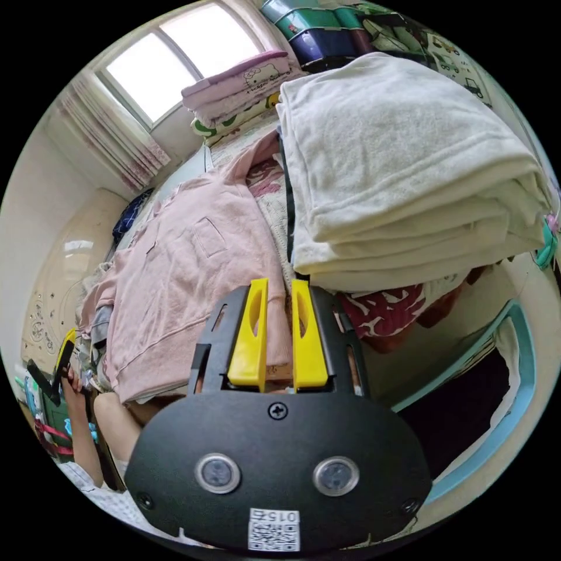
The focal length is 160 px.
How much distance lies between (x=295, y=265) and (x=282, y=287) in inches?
3.70

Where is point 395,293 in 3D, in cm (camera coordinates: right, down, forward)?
(22.1, 1.5, 27.1)

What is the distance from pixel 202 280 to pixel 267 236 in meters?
0.19

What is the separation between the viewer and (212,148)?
4.259ft

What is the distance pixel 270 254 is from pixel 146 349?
1.555ft

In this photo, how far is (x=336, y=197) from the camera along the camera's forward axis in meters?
0.17

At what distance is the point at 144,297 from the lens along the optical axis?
49.9 centimetres

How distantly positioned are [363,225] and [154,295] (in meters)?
0.61

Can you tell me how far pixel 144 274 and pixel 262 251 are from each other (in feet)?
1.89

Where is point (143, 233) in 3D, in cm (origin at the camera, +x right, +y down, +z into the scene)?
(-94.1, -35.9, 87.5)

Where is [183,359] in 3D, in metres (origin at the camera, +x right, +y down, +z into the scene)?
(-0.231, 0.176, 0.334)

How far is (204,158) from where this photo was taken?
1.14 metres

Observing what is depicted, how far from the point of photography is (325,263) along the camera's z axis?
0.738ft

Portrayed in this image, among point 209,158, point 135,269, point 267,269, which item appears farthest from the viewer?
point 209,158

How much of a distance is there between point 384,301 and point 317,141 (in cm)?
29.3

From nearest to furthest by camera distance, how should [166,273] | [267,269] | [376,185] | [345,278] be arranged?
[376,185]
[345,278]
[267,269]
[166,273]

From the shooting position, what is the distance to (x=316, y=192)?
18.6cm

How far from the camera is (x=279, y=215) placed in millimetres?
415

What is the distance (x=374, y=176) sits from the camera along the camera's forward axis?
5.32 inches

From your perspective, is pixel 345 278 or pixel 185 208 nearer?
pixel 345 278

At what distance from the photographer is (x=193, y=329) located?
0.35m

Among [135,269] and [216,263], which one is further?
[135,269]

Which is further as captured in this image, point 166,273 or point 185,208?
point 185,208
